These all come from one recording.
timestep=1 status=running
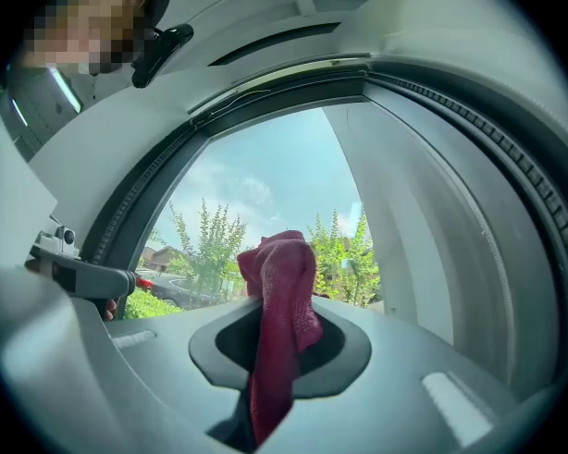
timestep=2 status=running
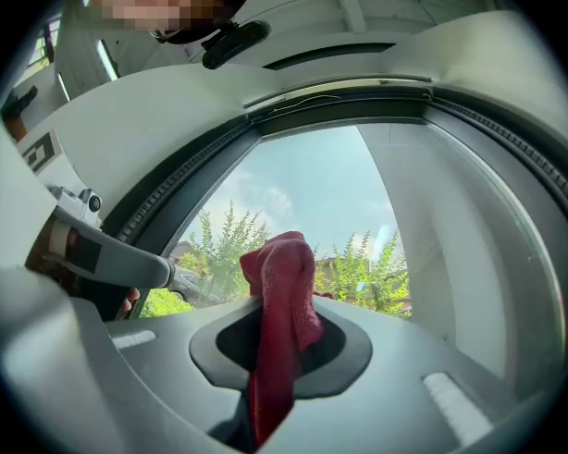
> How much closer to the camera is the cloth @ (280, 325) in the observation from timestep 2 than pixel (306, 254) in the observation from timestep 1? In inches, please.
0.9 inches
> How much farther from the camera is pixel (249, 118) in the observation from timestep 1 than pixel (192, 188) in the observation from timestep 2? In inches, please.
6.6 inches
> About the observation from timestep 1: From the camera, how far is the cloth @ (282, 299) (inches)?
3.0 inches
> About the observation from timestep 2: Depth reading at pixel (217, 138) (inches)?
14.0 inches
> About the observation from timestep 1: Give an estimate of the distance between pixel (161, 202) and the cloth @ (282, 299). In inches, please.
18.4 inches
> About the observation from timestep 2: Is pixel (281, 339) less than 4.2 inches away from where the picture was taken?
yes
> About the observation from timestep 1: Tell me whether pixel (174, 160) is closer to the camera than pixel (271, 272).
no
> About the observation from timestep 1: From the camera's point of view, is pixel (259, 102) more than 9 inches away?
yes
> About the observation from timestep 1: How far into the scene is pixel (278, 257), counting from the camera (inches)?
3.6 inches
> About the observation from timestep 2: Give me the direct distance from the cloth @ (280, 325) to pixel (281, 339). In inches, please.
0.3 inches
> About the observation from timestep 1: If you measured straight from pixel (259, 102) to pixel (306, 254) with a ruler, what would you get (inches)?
21.5 inches
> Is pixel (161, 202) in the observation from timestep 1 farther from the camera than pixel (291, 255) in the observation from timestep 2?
yes
